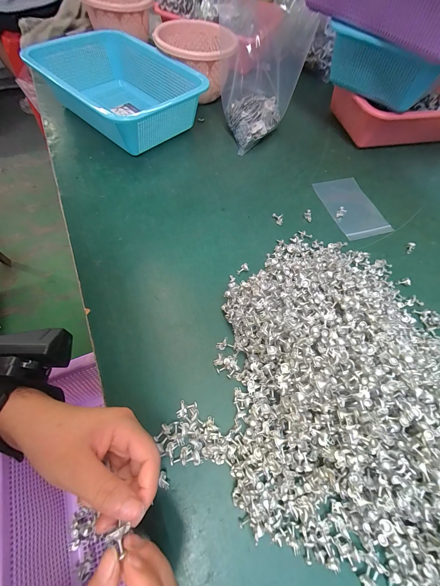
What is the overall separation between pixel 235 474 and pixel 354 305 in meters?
0.182

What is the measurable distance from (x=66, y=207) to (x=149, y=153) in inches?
6.34

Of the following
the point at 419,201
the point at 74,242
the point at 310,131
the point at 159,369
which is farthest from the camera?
the point at 310,131

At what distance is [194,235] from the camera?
33.3 centimetres

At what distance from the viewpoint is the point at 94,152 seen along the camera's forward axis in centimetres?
38.3

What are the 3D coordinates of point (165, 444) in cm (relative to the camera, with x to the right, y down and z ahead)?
(-4.9, 13.5, 21.5)

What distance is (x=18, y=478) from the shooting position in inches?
9.90

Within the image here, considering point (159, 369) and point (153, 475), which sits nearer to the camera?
point (153, 475)

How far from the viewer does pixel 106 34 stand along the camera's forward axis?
370mm

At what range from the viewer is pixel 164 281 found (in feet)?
0.973

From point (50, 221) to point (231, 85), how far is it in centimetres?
105.2

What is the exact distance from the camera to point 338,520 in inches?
7.65

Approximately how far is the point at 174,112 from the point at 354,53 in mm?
282

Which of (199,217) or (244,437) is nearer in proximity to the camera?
(244,437)

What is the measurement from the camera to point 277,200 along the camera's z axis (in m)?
0.377

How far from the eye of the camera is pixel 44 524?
25.2cm

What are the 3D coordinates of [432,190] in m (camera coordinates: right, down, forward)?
(0.361, -0.174, 0.410)

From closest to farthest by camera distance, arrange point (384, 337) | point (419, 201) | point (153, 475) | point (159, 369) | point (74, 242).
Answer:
point (153, 475) → point (384, 337) → point (159, 369) → point (74, 242) → point (419, 201)

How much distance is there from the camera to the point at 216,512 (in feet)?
0.654

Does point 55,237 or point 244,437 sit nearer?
point 244,437

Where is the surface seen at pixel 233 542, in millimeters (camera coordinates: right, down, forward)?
(11, 198, 191)

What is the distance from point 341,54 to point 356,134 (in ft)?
0.392

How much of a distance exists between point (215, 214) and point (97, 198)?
0.171 meters
